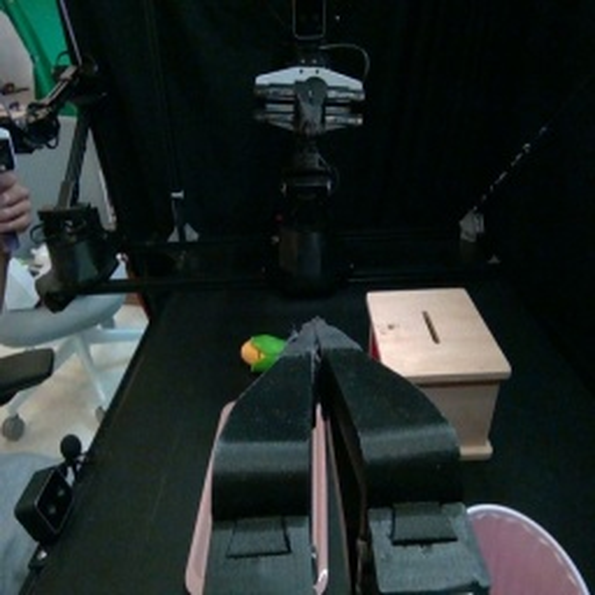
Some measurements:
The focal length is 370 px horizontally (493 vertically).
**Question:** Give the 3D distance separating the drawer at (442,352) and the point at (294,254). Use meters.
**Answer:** 0.379 meters

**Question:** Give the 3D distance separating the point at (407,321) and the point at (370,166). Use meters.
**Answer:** 0.490 meters

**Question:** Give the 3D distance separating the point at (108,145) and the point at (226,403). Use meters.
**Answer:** 0.603 meters

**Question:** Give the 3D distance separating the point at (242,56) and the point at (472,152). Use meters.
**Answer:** 0.569 meters

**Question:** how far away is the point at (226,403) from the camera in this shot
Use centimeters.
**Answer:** 55.0 centimeters

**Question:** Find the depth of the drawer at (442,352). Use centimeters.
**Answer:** 44.1 centimeters

